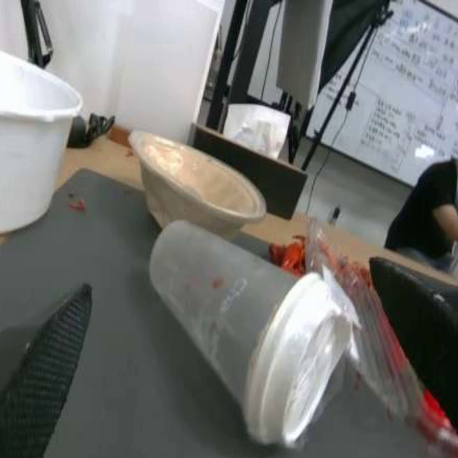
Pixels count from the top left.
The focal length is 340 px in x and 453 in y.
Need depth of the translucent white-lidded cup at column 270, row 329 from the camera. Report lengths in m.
I'd estimate 0.187 m.

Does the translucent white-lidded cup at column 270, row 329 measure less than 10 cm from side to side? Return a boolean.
true

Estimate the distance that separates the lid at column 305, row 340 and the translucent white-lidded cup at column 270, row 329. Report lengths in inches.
Best guess: 0.8 in.

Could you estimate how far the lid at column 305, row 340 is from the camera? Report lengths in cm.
About 18.7 cm.

